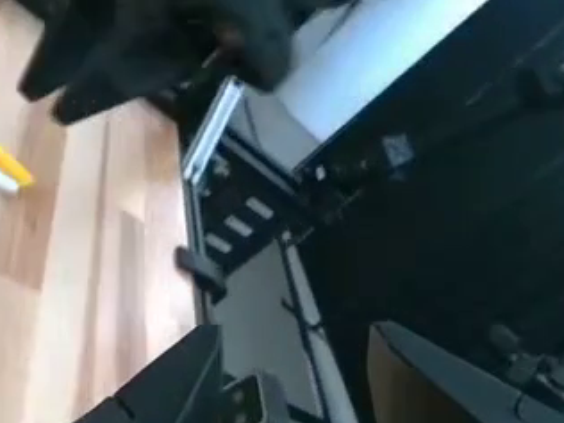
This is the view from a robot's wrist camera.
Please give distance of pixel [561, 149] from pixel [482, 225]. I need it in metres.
0.41 metres.

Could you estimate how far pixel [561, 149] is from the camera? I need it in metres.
2.31 metres.

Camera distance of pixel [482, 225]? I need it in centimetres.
237 centimetres.

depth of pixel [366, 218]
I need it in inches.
112 inches.

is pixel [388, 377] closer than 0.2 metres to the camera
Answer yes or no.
Yes.

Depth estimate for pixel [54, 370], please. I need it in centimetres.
33 centimetres.

